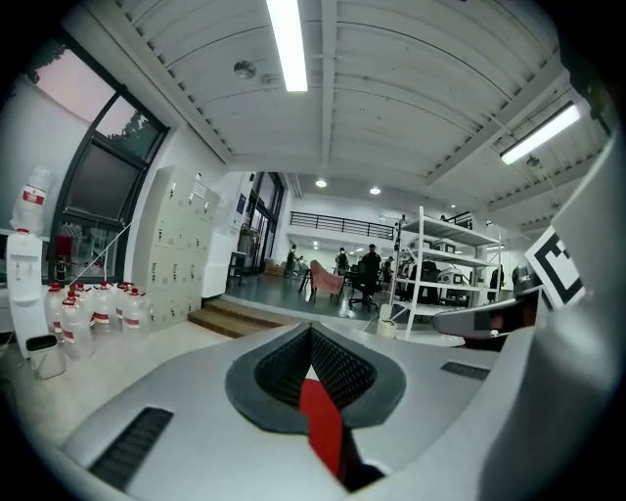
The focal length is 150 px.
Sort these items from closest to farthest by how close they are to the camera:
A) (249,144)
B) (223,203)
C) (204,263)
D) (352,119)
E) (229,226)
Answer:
(352,119) → (204,263) → (249,144) → (223,203) → (229,226)

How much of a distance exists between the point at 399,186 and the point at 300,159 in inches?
68.57

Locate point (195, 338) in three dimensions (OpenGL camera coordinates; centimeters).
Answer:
(-120.5, -92.4, -121.6)

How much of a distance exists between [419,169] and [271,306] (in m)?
3.266

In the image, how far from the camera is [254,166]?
231.4 centimetres

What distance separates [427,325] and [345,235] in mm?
3483

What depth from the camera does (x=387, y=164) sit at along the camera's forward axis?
2040mm

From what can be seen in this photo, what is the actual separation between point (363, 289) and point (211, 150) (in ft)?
12.366

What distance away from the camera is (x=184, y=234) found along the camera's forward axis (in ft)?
4.552

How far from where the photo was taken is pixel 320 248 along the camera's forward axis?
201.19 inches

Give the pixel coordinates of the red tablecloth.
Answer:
[321, 423]

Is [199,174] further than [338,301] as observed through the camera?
No

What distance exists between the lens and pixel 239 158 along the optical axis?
7.621 ft

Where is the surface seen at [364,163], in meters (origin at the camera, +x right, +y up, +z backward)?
(0.948, 1.475, -2.140)

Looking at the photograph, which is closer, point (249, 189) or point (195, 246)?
point (195, 246)

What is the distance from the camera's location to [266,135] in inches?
72.28

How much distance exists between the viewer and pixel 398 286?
3.183m

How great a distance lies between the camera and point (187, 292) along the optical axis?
1.496m
